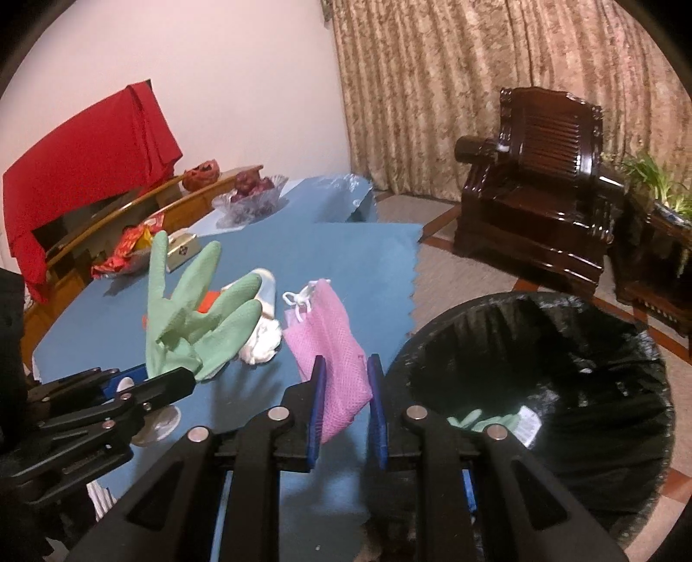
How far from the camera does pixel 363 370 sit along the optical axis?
0.369 feet

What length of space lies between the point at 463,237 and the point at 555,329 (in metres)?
1.110

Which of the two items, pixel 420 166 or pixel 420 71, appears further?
pixel 420 166

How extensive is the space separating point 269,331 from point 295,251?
0.828ft

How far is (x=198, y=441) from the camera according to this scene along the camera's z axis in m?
0.062

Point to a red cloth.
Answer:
[87,168]

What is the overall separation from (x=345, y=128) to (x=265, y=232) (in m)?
2.250

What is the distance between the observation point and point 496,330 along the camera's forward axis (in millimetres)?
289

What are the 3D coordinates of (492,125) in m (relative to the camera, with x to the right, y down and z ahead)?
(1.046, -1.205, 1.395)

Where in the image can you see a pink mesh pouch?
(328, 341)

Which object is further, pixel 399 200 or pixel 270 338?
pixel 399 200

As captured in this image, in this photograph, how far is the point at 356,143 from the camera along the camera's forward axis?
235.9cm

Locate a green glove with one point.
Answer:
(489,425)

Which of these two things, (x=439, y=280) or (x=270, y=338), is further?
(x=439, y=280)

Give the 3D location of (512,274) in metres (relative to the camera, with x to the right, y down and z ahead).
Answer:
(0.837, -0.103, 1.145)

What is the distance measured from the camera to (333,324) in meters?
0.132

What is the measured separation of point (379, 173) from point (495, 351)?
242.3 cm

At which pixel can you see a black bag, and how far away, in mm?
(562, 380), 265 mm

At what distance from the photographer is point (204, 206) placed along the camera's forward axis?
52.18 inches

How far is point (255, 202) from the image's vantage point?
72.0 cm

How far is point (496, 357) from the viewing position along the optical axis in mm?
294
